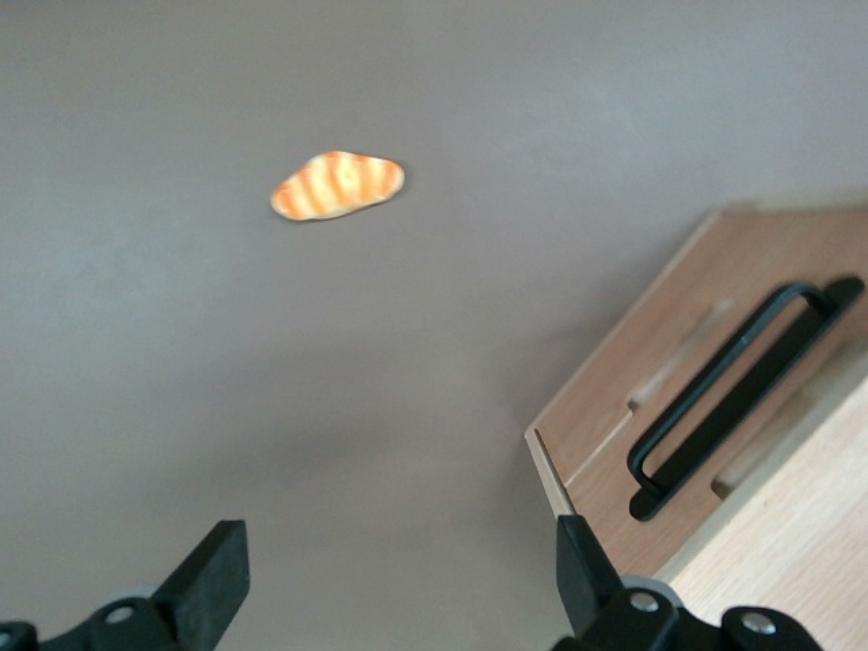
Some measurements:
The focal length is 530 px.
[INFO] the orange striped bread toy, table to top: 4 centimetres
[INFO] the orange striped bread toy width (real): 6 centimetres
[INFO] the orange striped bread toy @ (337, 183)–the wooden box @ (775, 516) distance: 45 centimetres
